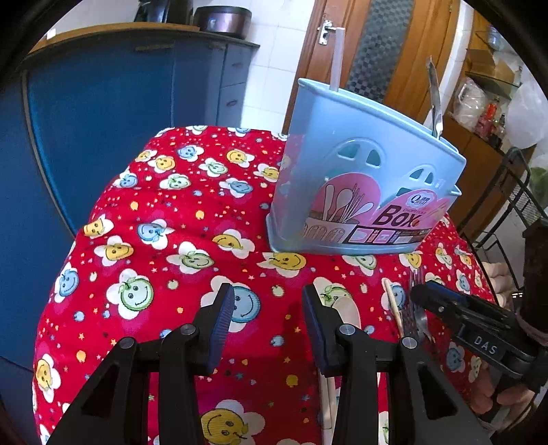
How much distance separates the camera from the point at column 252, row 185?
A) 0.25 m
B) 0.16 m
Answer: A
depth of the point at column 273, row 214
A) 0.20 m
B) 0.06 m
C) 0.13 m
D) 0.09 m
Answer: A
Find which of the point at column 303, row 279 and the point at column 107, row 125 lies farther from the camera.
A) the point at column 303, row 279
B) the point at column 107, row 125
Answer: B
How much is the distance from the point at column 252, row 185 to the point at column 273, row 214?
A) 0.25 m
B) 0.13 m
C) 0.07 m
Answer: C
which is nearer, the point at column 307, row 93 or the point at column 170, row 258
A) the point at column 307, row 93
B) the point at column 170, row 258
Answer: A
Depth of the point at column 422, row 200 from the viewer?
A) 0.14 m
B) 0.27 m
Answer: A
